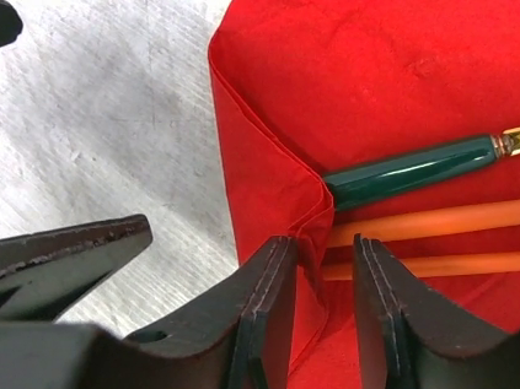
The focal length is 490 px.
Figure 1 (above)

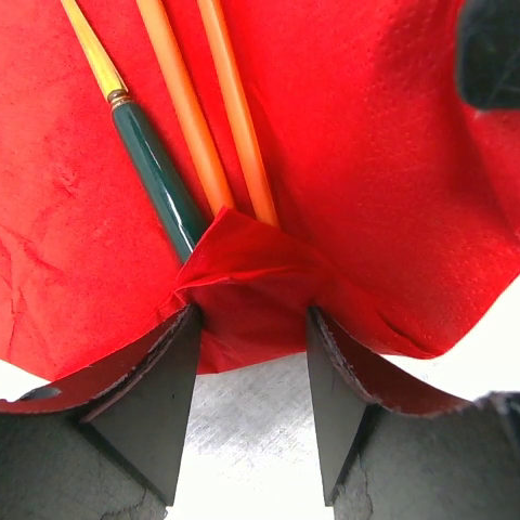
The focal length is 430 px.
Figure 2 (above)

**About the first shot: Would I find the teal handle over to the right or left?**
Right

